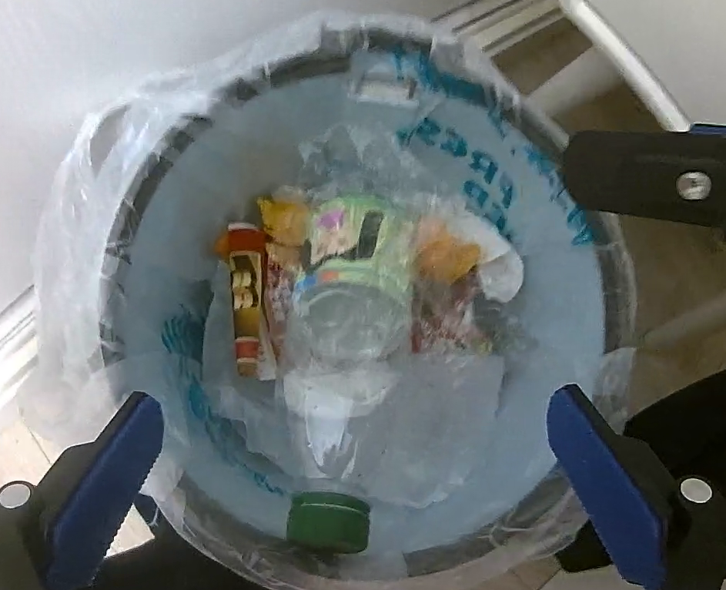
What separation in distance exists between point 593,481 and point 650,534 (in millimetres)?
24

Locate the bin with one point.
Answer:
(607, 300)

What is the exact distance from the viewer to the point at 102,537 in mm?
71

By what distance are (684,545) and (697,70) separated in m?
0.34

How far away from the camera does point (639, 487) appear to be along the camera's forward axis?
0.222ft

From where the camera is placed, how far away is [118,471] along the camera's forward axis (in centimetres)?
8.1

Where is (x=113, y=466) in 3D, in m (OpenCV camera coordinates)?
(-0.048, 0.034, 0.080)

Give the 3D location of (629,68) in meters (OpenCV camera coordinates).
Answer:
(0.212, -0.173, 0.301)

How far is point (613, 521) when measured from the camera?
0.238 feet

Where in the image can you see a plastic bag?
[74,222]

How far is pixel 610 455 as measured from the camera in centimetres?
7.8

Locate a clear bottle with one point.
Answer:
(349, 268)

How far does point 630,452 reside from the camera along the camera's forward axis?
0.254ft

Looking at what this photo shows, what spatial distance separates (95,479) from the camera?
72 mm

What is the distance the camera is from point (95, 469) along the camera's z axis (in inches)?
2.87

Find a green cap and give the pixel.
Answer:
(326,522)
